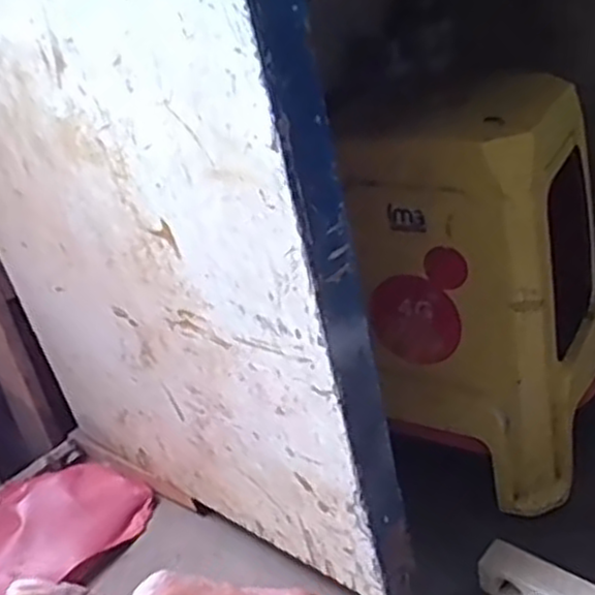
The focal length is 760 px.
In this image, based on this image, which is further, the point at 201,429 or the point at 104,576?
the point at 104,576

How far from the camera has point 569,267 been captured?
0.971 m

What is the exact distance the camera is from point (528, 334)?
849mm

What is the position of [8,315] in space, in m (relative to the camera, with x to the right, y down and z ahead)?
(-0.414, 0.027, 1.174)

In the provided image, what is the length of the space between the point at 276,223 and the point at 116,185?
0.218m

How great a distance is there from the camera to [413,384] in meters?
0.920

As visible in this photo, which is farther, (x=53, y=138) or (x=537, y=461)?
(x=537, y=461)

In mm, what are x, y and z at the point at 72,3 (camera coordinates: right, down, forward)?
(-179, -238, 652)

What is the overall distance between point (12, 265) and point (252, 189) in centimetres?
54.7

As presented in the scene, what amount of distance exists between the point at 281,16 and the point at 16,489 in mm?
804

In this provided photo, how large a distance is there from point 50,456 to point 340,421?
643mm

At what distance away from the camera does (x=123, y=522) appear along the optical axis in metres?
1.048

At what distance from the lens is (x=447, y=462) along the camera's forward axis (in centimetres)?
93.3

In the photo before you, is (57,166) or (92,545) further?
(92,545)

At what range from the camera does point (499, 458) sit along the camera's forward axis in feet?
3.035

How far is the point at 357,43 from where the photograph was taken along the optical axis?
3.798 ft

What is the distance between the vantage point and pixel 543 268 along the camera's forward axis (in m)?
0.824

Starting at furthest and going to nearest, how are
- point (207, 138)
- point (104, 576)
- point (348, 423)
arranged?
point (104, 576) → point (348, 423) → point (207, 138)

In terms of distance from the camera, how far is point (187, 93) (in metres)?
0.606

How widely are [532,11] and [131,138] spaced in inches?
27.64

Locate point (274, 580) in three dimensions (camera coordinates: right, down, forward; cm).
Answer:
(-2.6, 34.3, 93.2)

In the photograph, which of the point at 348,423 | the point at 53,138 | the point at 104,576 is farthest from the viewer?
the point at 104,576

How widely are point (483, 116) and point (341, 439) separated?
397 mm
